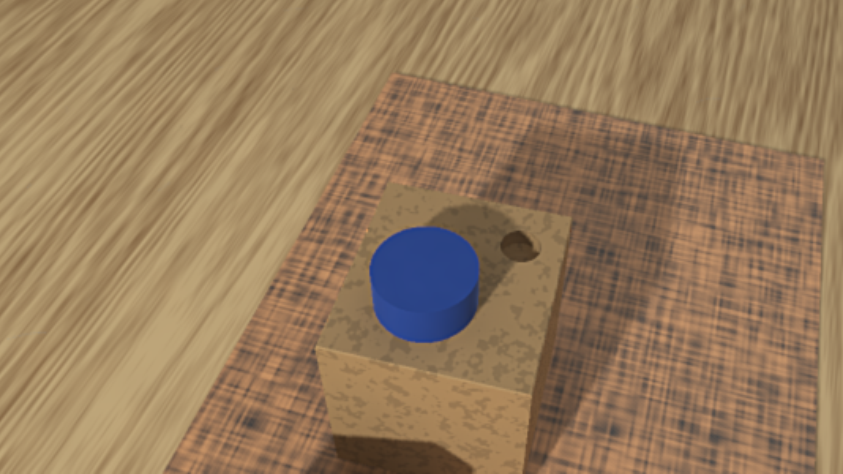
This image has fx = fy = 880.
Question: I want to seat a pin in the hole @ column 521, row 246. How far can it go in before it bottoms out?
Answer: 0.007 m

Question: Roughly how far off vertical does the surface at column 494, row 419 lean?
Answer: 0 degrees

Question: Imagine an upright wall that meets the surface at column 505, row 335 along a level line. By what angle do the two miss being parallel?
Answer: 90 degrees

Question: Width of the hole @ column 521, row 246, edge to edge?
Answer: 0.014 m

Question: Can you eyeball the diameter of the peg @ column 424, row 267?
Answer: 0.034 m

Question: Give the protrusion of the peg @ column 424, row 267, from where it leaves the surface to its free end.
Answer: 0.016 m

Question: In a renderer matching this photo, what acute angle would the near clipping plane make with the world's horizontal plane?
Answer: 41 degrees

